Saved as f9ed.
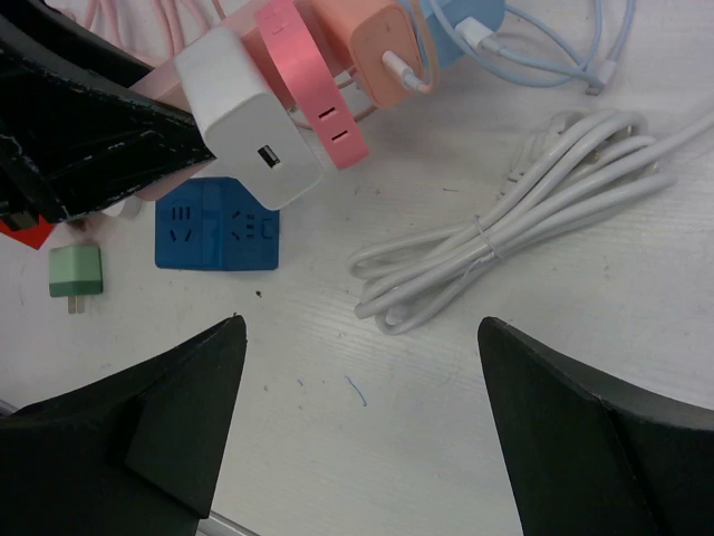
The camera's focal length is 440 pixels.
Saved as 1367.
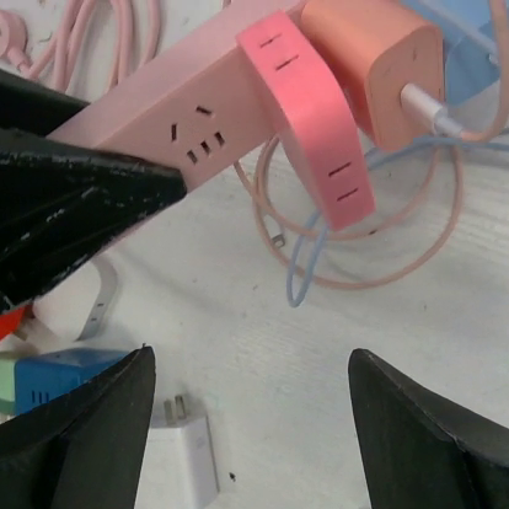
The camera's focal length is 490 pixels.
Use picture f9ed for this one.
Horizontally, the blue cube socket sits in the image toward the left.
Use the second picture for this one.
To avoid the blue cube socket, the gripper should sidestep left.
